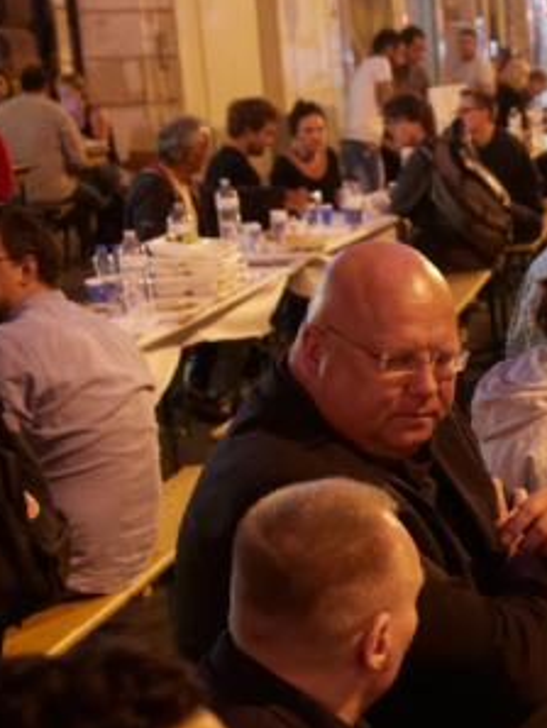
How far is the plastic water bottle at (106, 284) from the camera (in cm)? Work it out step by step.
Edges: (97, 245), (115, 315)
Physical span ≈ 32.4 cm
Span in the image = sqrt((115 - 97)^2 + (315 - 245)^2) = 72 px
Focal length ≈ 1350 px
Depth = focal length * physical span / span in the image = 1350 * 32.4 / 72 = 607.5 cm
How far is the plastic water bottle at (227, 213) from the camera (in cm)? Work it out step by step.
Edges: (224, 178), (230, 240)
Physical span ≈ 36.4 cm
Span in the image = sqrt((230 - 224)^2 + (240 - 178)^2) = 62 px
Depth = focal length * physical span / span in the image = 1350 * 36.4 / 62 = 792.6 cm
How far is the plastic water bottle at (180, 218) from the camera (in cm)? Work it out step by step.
Edges: (179, 200), (179, 241)
Physical span ≈ 22.1 cm
Span in the image = 241 - 200 = 41 px
Depth = focal length * physical span / span in the image = 1350 * 22.1 / 41 = 727.7 cm
